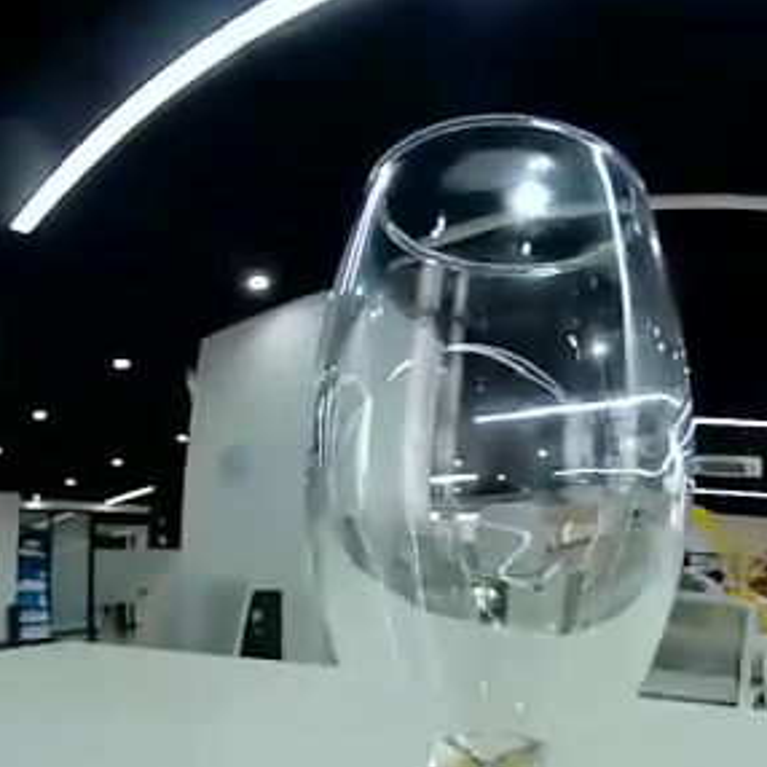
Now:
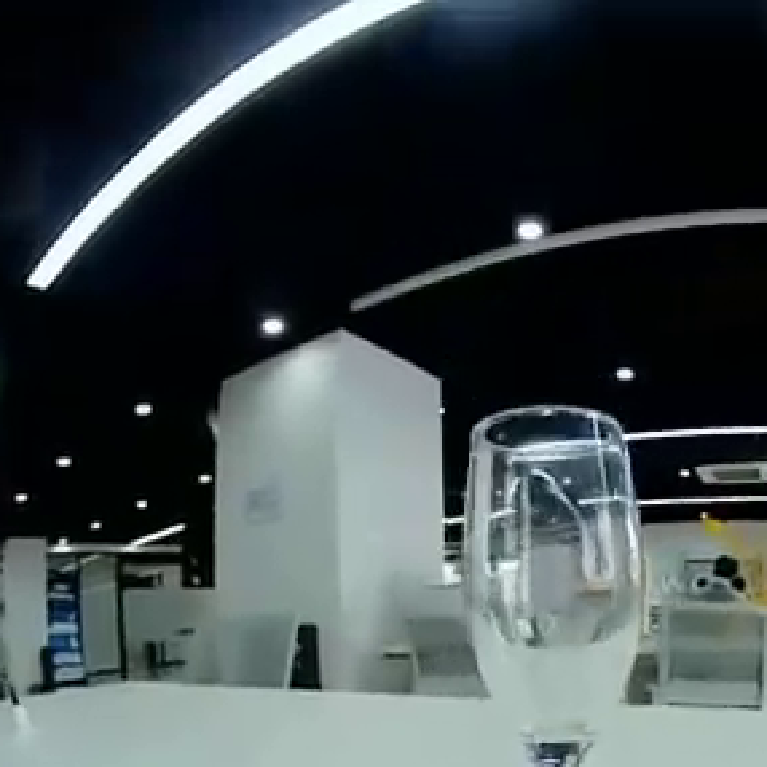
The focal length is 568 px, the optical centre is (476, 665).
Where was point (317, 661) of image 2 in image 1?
[280, 628]
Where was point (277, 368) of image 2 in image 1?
[258, 328]
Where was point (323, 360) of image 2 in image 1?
[304, 321]
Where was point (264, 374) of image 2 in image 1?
[244, 333]
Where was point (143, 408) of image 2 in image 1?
[121, 363]
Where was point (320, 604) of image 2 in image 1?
[286, 570]
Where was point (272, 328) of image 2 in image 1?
[255, 286]
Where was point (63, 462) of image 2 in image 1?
[39, 415]
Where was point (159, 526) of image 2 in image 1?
[134, 486]
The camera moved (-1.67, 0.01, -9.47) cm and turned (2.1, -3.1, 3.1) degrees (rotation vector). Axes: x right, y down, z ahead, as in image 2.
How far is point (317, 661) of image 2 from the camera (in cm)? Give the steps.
Match in image 1: (280, 628)
Lens distortion: too large to triangulate
Depth ≈ 215.6 cm
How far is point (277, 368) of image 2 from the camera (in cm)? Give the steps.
Match in image 1: (258, 328)
Lens distortion: too large to triangulate
Depth ≈ 232.6 cm
